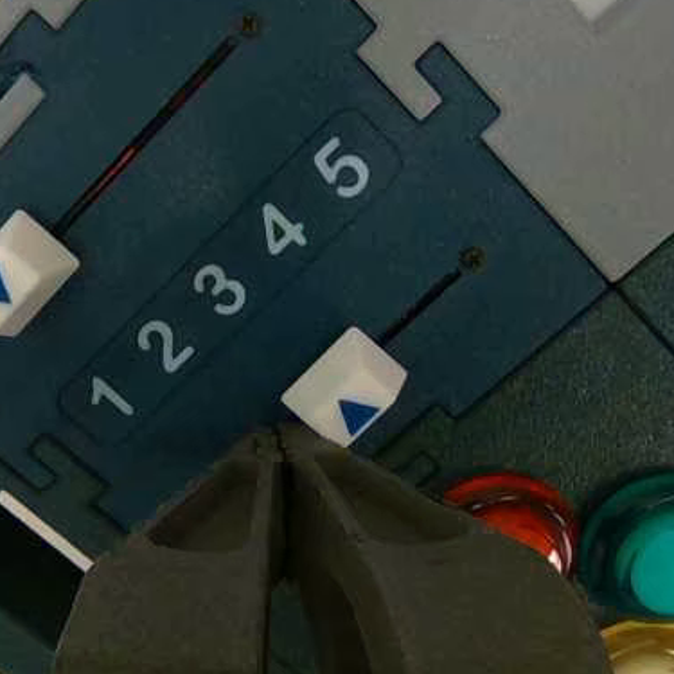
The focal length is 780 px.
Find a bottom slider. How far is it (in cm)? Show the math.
Location: (344, 389)
Endpoints: (309, 427), (385, 353)
Size in pixels = √((385 - 309)² + (427 - 353)²) = 106 px
Physical size ≈ 1.9 cm
Depth = focal length × physical size / size in pixels = 780 × 1.9 / 106 = 14.0 cm
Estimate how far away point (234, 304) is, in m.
0.141
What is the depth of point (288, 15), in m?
0.126
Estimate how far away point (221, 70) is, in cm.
12.9
